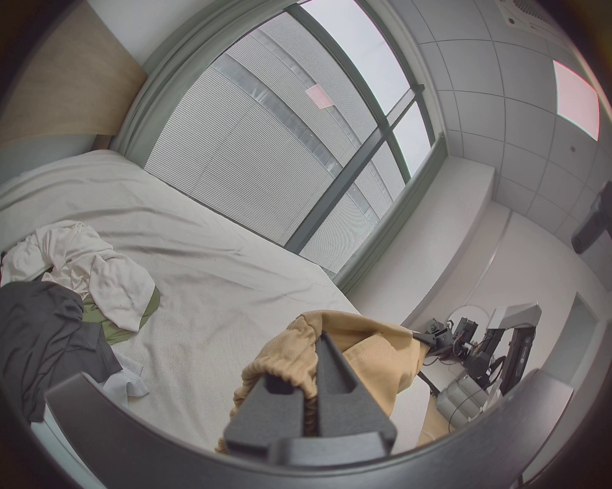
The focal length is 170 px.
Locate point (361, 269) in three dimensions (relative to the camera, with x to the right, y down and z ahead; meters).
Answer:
(0.691, 0.308, 1.924)

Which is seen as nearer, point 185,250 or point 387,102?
point 185,250

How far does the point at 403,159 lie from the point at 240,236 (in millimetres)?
1914

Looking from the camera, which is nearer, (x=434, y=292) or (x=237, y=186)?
(x=237, y=186)

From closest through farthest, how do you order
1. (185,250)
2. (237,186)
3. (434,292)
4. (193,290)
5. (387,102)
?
1. (193,290)
2. (185,250)
3. (237,186)
4. (387,102)
5. (434,292)

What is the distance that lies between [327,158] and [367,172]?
43.0 centimetres

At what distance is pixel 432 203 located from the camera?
1782mm

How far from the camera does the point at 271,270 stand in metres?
0.825

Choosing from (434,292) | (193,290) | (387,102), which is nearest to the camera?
(193,290)

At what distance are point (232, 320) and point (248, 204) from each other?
99.5cm

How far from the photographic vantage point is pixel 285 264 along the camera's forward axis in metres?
1.056

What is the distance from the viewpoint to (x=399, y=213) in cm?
179.2

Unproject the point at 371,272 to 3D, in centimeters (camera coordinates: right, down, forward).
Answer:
(85.0, 36.9, 199.9)

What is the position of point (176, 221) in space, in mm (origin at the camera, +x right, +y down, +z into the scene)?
(-527, -94, 565)

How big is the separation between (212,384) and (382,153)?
196.1cm

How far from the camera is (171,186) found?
0.872m

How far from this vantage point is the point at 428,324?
5.327 feet

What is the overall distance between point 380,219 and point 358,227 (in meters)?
0.346

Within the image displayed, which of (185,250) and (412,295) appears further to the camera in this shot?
(412,295)

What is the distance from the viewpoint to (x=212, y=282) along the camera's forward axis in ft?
1.498

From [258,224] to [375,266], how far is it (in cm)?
151.8

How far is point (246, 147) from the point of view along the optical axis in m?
1.009

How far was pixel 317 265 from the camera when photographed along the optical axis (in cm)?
167.7
